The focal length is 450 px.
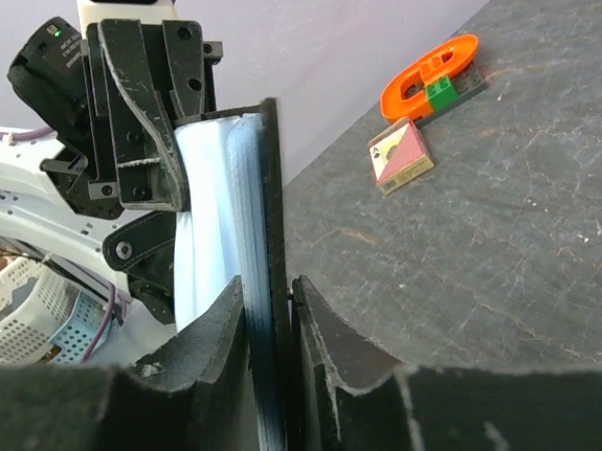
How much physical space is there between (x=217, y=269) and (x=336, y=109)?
2.165ft

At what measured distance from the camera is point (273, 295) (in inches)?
4.18

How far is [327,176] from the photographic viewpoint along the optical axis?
67.9 centimetres

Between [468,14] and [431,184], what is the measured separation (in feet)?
1.423

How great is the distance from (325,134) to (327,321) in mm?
730

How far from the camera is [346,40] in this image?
748mm

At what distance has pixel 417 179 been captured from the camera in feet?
1.722

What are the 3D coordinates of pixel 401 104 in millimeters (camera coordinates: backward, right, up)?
(-607, 132, 160)

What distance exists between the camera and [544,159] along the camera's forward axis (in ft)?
1.369

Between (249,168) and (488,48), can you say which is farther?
(488,48)

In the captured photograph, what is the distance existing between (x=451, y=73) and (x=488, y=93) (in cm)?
5.8

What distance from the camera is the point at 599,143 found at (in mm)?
389

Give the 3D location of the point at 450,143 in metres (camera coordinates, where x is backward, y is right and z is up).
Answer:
(-0.528, 0.170, 0.093)

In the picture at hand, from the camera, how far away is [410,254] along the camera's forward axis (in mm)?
449

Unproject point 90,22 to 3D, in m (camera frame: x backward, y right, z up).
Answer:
(-0.246, -0.117, 0.113)

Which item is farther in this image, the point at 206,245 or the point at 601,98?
the point at 601,98

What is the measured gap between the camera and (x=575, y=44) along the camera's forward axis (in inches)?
19.55

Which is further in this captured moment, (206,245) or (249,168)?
(206,245)

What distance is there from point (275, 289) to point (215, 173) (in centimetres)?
8.4

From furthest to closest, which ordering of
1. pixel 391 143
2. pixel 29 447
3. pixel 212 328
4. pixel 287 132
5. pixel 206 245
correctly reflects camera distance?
pixel 287 132
pixel 391 143
pixel 206 245
pixel 212 328
pixel 29 447

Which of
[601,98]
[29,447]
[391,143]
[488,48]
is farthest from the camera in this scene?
[488,48]

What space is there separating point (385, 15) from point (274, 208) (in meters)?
0.740

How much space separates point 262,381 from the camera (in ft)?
0.362
